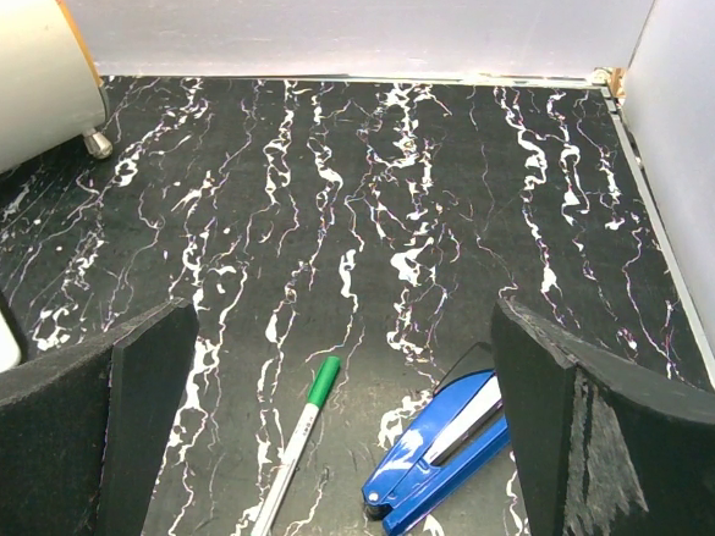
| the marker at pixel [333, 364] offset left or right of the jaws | 17 mm left |
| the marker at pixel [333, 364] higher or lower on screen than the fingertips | lower |
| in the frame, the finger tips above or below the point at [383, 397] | above |
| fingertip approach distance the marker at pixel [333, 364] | 110 mm |
